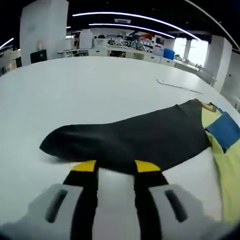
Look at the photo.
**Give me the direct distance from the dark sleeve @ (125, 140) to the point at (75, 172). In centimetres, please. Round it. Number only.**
9

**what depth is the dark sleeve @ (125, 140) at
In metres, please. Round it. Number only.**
0.16

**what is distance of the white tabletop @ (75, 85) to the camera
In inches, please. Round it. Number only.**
12

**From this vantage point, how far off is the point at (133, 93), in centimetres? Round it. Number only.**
29

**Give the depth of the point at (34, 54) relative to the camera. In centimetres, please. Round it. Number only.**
131

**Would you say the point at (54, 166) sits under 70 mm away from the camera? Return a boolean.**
False

